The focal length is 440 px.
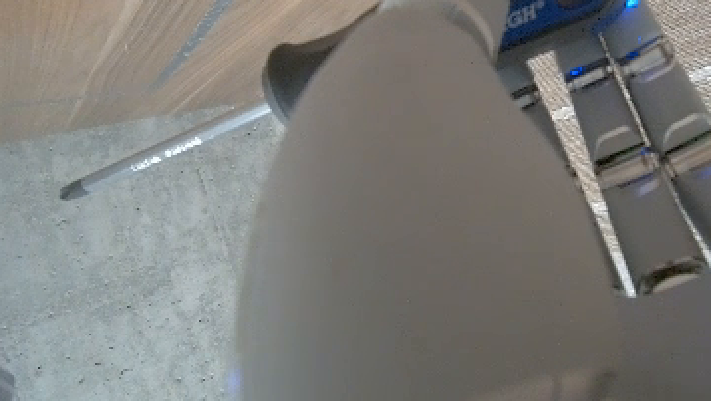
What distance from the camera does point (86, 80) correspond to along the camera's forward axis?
654 mm

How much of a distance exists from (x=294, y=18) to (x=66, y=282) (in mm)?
631

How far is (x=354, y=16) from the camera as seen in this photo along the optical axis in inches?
23.90

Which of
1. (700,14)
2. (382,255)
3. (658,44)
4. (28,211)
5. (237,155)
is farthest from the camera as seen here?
(237,155)

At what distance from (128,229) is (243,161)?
246mm

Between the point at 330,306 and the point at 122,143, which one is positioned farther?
the point at 122,143

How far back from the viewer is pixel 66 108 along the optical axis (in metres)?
0.757

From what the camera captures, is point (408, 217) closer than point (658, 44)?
Yes

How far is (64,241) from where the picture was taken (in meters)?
0.921

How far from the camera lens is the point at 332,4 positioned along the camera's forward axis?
555 mm

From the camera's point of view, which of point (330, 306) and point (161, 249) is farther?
point (161, 249)

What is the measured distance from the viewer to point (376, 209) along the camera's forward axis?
54mm

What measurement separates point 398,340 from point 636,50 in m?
0.095

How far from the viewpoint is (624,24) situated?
3.93 inches

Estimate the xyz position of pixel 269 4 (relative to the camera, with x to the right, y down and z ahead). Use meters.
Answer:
(-0.089, -0.201, 0.523)

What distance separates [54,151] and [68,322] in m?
0.278

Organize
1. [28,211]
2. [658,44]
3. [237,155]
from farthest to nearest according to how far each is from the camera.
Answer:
1. [237,155]
2. [28,211]
3. [658,44]

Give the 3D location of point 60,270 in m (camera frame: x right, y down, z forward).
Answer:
(-0.491, 0.111, 0.912)

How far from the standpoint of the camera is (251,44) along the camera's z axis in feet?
2.148

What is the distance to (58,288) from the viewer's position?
0.906 metres

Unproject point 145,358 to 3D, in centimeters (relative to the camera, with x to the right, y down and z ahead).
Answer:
(-36.9, 26.7, 93.5)

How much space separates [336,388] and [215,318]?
1.005m

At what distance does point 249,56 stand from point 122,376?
584 millimetres
